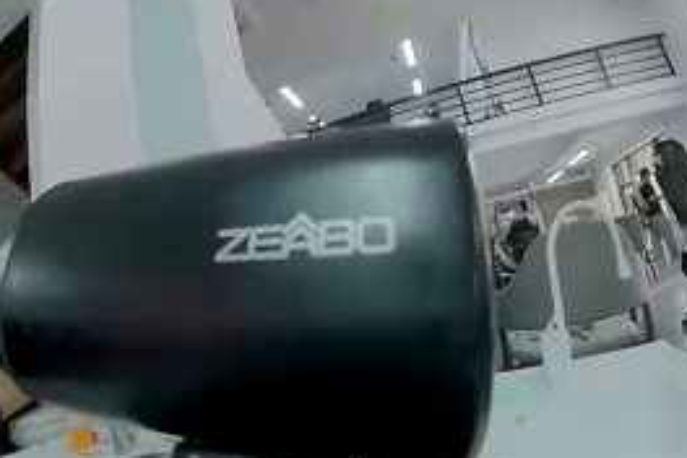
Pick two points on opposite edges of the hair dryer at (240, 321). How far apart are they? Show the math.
Real size ≈ 7.4 cm
Endpoints: (224, 152), (254, 455)
Size in pixels = √((254 − 224)² + (455 − 152)²) = 304 px
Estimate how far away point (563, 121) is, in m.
4.796
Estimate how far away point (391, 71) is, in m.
5.915
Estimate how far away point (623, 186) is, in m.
5.130
